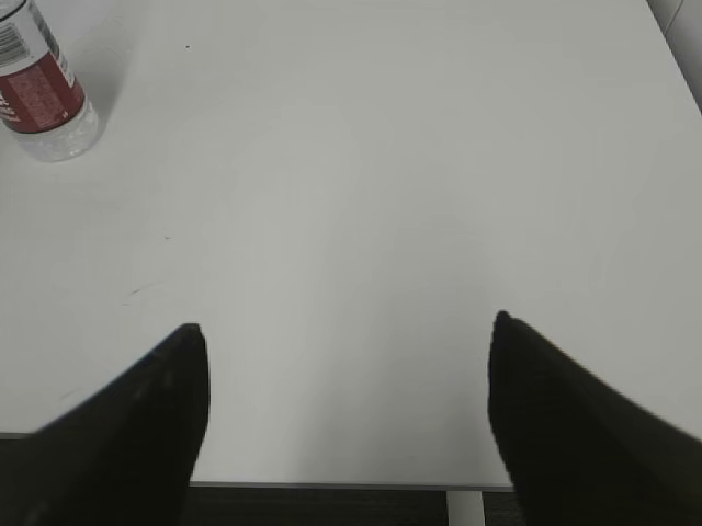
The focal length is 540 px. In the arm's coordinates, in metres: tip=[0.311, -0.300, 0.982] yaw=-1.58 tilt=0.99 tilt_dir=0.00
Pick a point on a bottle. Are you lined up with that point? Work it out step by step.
Bottle: at (43, 93)
Where the gripper would land if it went straight down: (348, 489)
Offset right in the picture ≈ -0.211 m
Offset up in the picture ≈ 0.254 m
Picture right, in the arm's axes = (cos(yaw), sin(yaw)) = (cos(-1.58), sin(-1.58)) = (-0.009, -1.000)
Picture up, in the arm's axes = (-sin(yaw), cos(yaw)) = (1.000, -0.009)
Move = offset right * picture right + offset up * picture up = -0.211 * (-0.009, -1.000) + 0.254 * (1.000, -0.009) = (0.256, 0.209) m
Goal = tip + move = (0.311, -0.300) + (0.256, 0.209) = (0.567, -0.091) m
Distance to move = sqrt(0.256^2 + 0.209^2) = 0.330 m
Lined up (within 0.02 m)? 0.330 >= 0.02, so no
